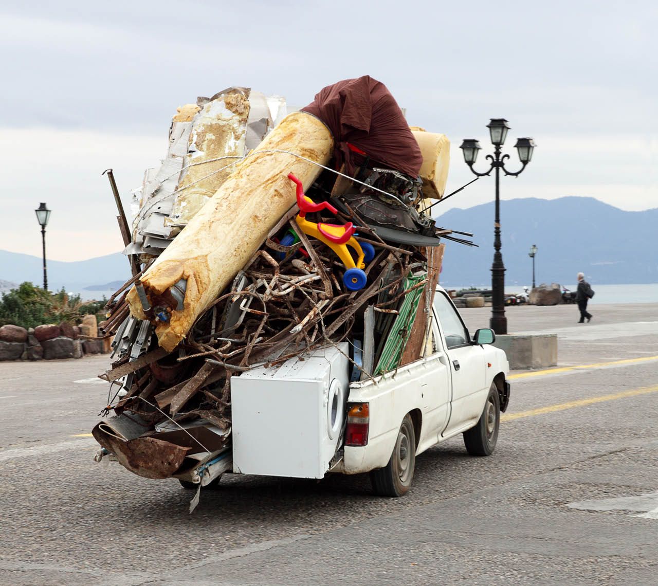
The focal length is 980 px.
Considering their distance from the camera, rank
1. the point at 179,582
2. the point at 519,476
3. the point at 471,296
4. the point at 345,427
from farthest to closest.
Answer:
the point at 471,296, the point at 519,476, the point at 345,427, the point at 179,582

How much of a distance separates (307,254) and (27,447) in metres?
4.95

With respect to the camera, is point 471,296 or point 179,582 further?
point 471,296

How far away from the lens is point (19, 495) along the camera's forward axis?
27.2ft

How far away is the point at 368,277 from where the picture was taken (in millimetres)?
7852

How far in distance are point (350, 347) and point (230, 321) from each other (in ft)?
3.15

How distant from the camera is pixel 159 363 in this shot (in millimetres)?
7613

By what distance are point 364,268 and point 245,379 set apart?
146cm

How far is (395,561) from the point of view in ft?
19.8

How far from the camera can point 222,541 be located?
6598mm

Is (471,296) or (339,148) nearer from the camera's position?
(339,148)

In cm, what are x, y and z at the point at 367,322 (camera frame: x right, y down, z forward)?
(29, 22, 750)

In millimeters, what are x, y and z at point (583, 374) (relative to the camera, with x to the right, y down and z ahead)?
(4918, 1573, 18938)

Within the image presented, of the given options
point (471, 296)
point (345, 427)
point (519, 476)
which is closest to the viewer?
point (345, 427)

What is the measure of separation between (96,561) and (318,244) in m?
2.94

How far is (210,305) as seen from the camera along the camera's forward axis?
732 centimetres

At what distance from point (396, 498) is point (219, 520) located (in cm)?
148

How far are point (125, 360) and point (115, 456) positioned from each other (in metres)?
0.81

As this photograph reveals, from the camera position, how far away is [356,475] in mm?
8859

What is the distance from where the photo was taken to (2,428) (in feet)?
40.9

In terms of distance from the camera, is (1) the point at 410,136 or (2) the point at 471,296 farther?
(2) the point at 471,296

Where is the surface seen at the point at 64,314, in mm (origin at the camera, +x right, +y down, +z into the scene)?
(-7008, 578, 25938)

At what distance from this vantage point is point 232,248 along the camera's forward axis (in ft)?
24.3
